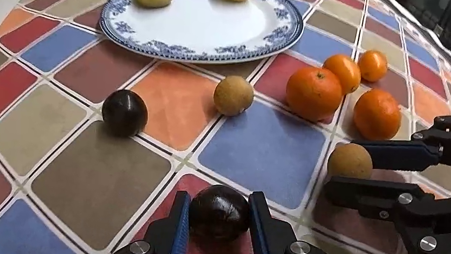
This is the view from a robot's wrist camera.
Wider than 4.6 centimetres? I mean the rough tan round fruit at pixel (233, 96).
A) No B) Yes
A) No
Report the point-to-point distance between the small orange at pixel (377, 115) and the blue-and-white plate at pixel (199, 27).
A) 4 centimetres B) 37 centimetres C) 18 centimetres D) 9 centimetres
C) 18 centimetres
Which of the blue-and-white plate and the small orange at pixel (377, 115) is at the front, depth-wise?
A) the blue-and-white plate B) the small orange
B) the small orange
